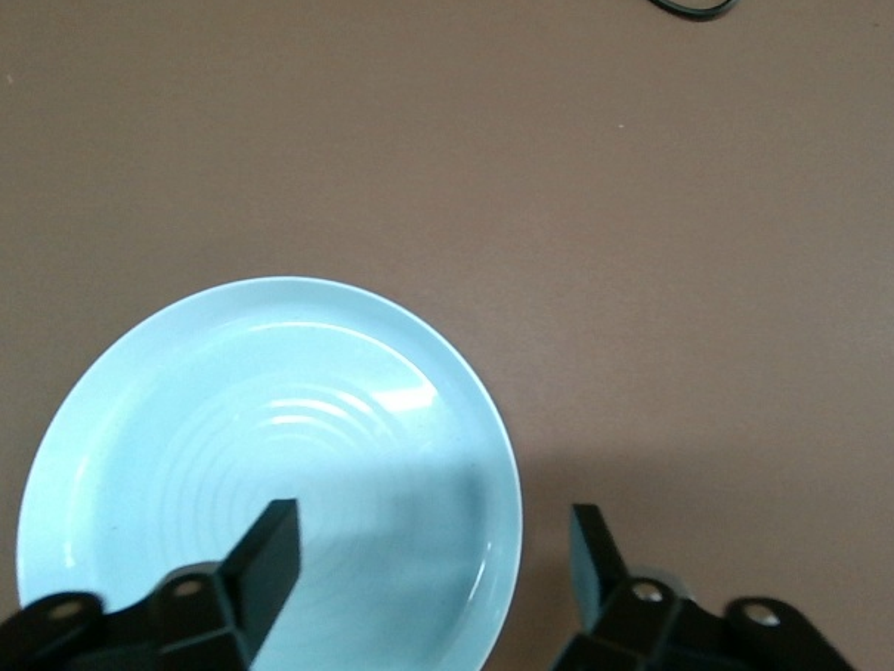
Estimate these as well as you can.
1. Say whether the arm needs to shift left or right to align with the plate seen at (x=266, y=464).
Left
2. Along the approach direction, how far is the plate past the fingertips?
2.5 inches
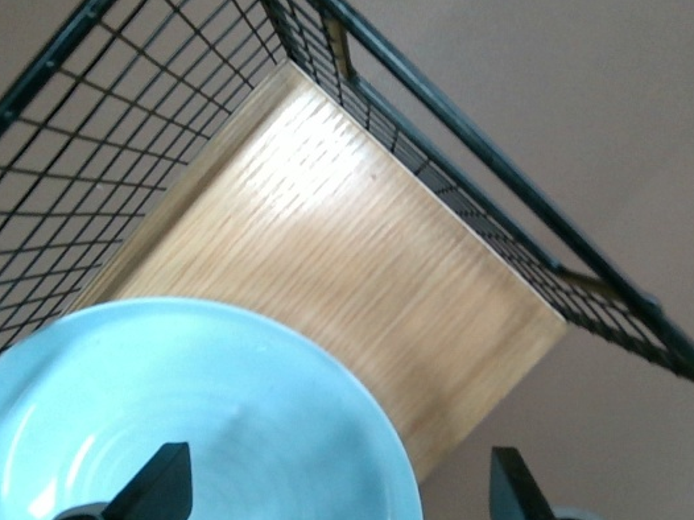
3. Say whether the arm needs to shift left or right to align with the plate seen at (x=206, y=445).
Left
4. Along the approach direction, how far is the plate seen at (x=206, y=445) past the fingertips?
1.3 inches
